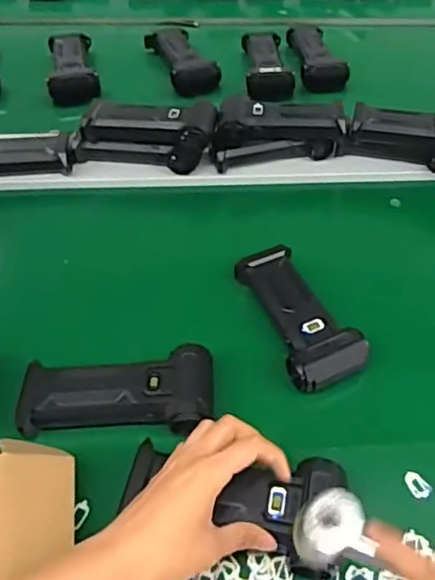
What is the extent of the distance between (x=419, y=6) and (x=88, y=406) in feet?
3.409

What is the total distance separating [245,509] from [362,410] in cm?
28.0

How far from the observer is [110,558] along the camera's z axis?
13.87 inches

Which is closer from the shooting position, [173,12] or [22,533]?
[22,533]

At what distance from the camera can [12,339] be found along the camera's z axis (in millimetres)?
897

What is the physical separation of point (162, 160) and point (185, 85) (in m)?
0.202

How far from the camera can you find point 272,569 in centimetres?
41.5

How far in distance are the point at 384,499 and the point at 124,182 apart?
0.484 m

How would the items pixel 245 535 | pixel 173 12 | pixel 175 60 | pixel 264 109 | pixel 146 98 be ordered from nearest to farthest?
pixel 245 535
pixel 264 109
pixel 175 60
pixel 146 98
pixel 173 12

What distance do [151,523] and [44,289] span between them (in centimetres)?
57.6

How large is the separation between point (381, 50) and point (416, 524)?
0.982m

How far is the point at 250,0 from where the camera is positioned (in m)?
1.102

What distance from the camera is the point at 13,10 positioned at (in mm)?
1122

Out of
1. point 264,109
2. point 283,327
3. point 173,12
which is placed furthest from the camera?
point 173,12

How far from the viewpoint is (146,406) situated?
48.9cm

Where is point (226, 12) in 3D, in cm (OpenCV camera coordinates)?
(1.8, -57.0, 111.0)

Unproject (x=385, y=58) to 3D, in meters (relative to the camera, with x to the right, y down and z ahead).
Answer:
(0.356, -0.492, 1.124)

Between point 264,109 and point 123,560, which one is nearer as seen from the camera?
point 123,560

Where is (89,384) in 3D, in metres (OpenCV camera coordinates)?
(-0.105, 0.077, 0.502)

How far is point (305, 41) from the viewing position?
0.890m

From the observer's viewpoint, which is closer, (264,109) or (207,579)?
(207,579)

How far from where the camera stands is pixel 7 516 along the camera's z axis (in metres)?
0.407

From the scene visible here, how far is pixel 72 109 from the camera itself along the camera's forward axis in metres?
0.821
